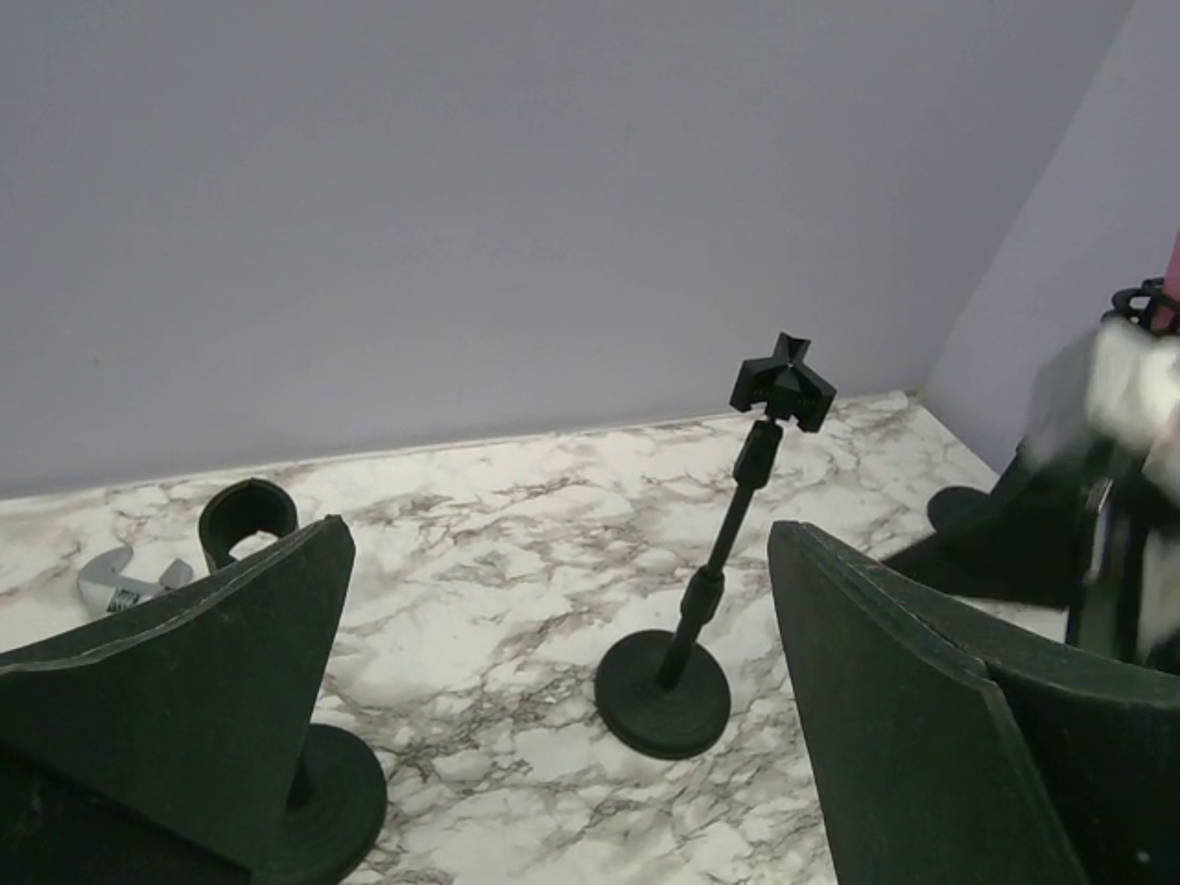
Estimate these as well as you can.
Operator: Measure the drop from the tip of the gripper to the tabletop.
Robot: Approx. 0.398 m.
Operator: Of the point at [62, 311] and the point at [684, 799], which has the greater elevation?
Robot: The point at [62, 311].
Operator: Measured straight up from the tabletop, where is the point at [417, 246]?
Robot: Approx. 0.221 m.
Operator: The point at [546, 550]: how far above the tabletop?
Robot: Approx. 0.000 m.
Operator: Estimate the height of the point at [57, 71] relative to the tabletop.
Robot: Approx. 0.344 m.
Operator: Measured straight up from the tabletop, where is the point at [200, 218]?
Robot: Approx. 0.246 m.
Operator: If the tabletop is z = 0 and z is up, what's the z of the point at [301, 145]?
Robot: Approx. 0.304 m.
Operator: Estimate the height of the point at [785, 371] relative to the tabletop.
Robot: Approx. 0.312 m.
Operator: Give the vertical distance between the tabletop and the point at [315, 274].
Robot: Approx. 0.197 m.
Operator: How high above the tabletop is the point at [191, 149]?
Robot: Approx. 0.298 m.
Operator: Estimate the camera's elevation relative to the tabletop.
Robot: Approx. 0.508 m.
